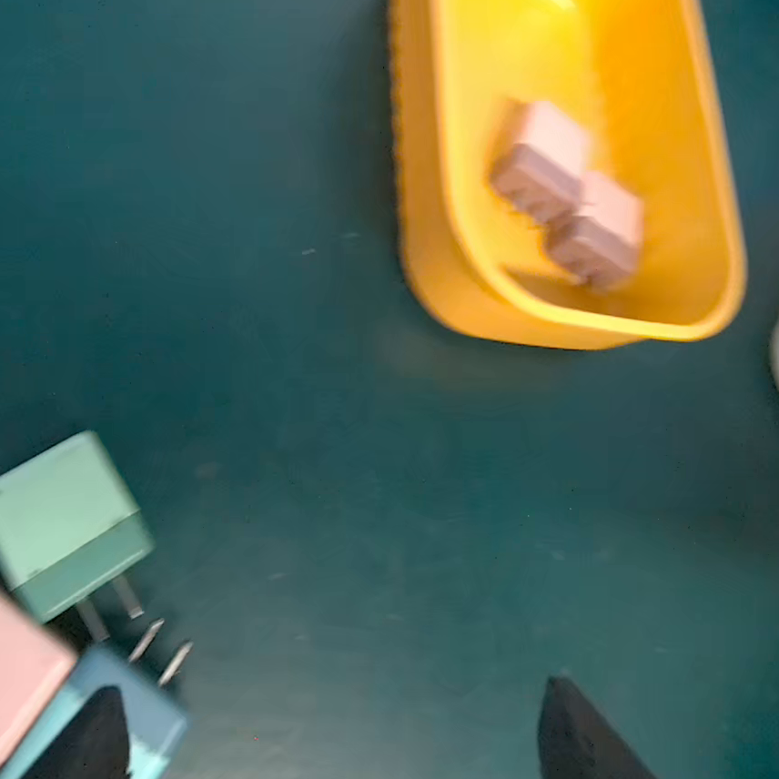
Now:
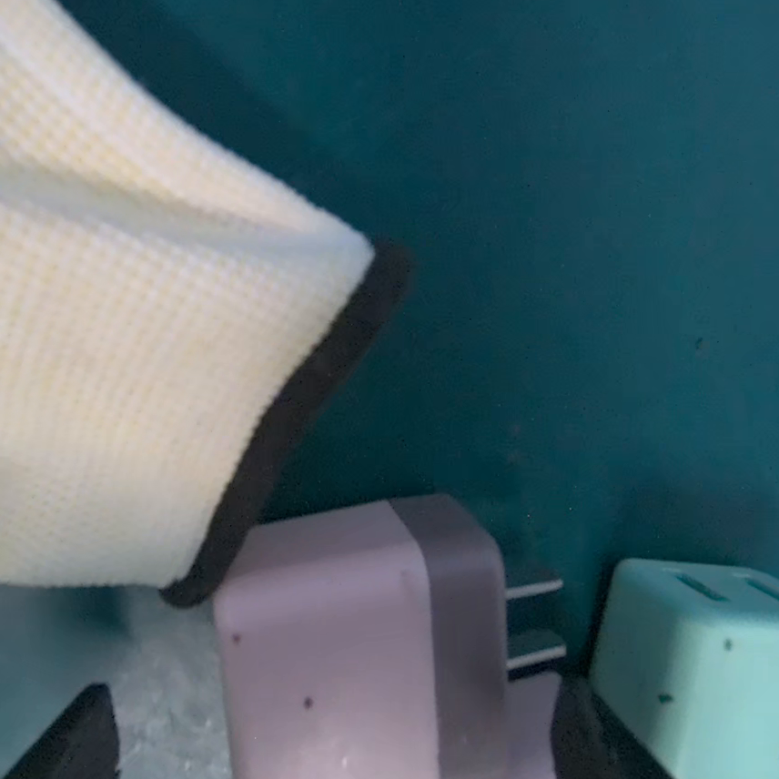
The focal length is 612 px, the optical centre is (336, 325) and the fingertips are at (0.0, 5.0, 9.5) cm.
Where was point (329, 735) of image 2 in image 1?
out of view
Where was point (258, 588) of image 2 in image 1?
out of view
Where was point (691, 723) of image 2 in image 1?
[5, 544]
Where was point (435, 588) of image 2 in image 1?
out of view
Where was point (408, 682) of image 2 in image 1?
out of view
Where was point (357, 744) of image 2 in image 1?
out of view
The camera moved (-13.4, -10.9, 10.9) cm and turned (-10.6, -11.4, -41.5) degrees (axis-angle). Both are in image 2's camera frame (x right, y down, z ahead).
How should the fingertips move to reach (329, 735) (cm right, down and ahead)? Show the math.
In image 1: out of view, so can't triangulate
Depth by eye ≈ 9.2 cm
Right of the camera ≈ -0.1 cm
Down from the camera ≈ 5.7 cm
Offset = (right, down, depth) − fingertips = (-0.1, 5.7, 9.2) − (0.0, 5.0, 9.5) = (-0.1, 0.7, -0.3) cm
Would closing now pinch that exact spot? yes
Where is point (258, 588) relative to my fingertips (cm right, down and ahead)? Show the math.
In image 1: out of view, so can't triangulate
Depth by eye ≈ 8.9 cm
Right of the camera ≈ -1.1 cm
Down from the camera ≈ 3.6 cm
Offset = (right, down, depth) − fingertips = (-1.1, 3.6, 8.9) − (0.0, 5.0, 9.5) = (-1.1, -1.4, -0.6) cm
Would closing now pinch that exact spot? maybe
